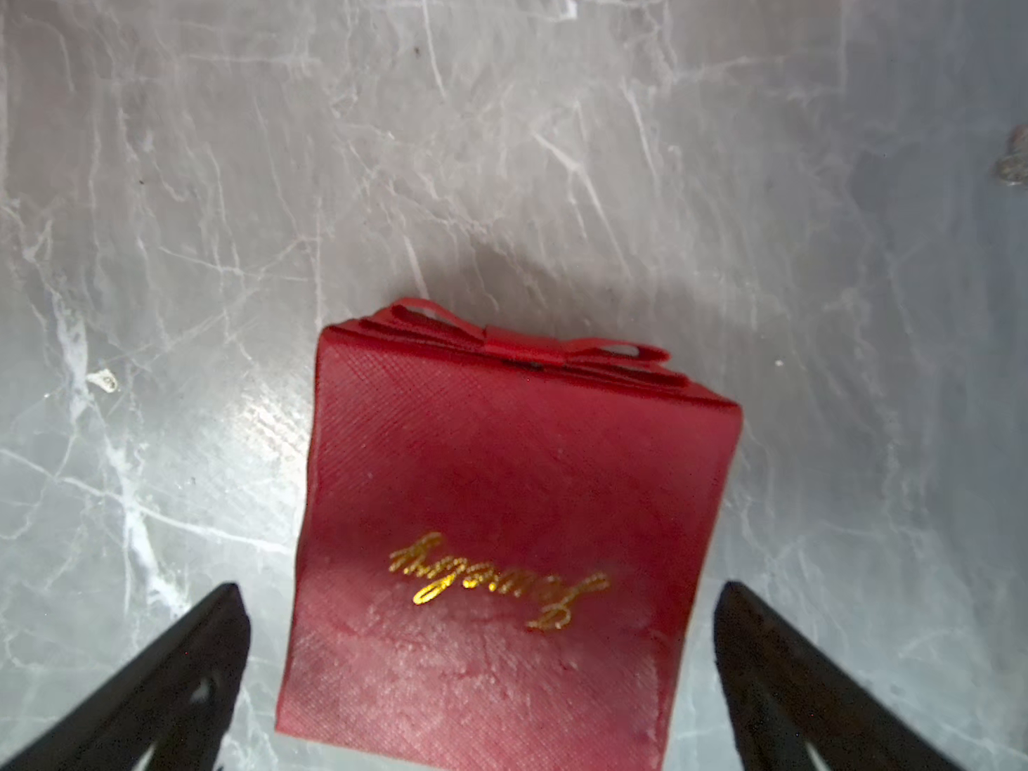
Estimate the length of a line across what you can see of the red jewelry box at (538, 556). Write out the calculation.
True span ≈ 8.1 cm
Edges: (305, 508), (697, 589)
Span in the image = √((697 − 305)² + (589 − 508)²) = 400 px
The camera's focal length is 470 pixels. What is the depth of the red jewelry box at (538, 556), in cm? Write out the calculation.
Distance from the camera = focal length × true span ÷ span in the image = 470 × 8.1 ÷ 400 = 9.5 cm
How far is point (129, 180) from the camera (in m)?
0.123
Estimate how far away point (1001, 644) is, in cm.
13.6
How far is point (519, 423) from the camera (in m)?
0.094
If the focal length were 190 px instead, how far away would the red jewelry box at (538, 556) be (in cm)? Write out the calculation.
Distance from the camera = focal length × true span ÷ span in the image = 190 × 8.1 ÷ 400 = 3.8 cm
